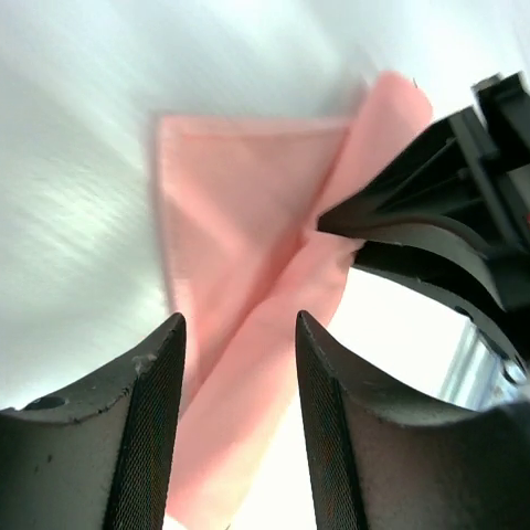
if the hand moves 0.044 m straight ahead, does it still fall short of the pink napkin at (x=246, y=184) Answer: yes
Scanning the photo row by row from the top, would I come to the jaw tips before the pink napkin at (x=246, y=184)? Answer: no
